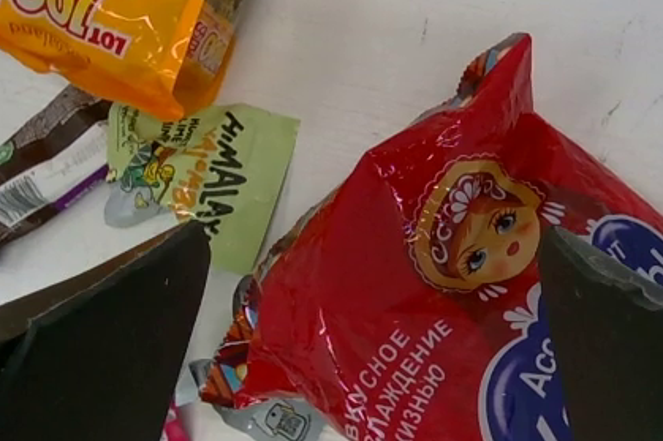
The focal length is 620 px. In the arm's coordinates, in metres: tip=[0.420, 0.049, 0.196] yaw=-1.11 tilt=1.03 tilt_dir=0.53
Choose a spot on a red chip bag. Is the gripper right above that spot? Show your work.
Red chip bag: at (429, 323)
Spot straight below the gripper: (414, 248)
Error right in the image ≈ 0.007 m
Error up in the image ≈ -0.029 m
Image right, in the arm's axes = (cos(yaw), sin(yaw)) = (cos(-1.11), sin(-1.11)) = (0.445, -0.896)
Image up, in the arm's axes = (-sin(yaw), cos(yaw)) = (0.896, 0.445)
Move = error right × image right + error up × image up = 0.007 × (0.445, -0.896) + (-0.029) × (0.896, 0.445) = (-0.023, -0.019) m
Goal = tip + move = (0.420, 0.049) + (-0.023, -0.019) = (0.397, 0.030) m
Length of the move = √((-0.023)² + (-0.019)²) = 0.030 m
Lined up (within 0.02 m)? 0.030 ≥ 0.02, so no
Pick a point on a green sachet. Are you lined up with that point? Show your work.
Green sachet: at (215, 171)
Spot straight below the gripper: (414, 248)
Error right in the image ≈ -0.108 m
Error up in the image ≈ 0.040 m
Image right, in the arm's axes = (cos(yaw), sin(yaw)) = (cos(-1.11), sin(-1.11)) = (0.445, -0.896)
Image up, in the arm's axes = (-sin(yaw), cos(yaw)) = (0.896, 0.445)
Move = error right × image right + error up × image up = -0.108 × (0.445, -0.896) + 0.040 × (0.896, 0.445) = (-0.012, 0.115) m
Goal = tip + move = (0.420, 0.049) + (-0.012, 0.115) = (0.408, 0.164) m
Length of the move = √((-0.012)² + 0.115²) = 0.116 m
Lined up (within 0.02 m)? 0.116 ≥ 0.02, so no
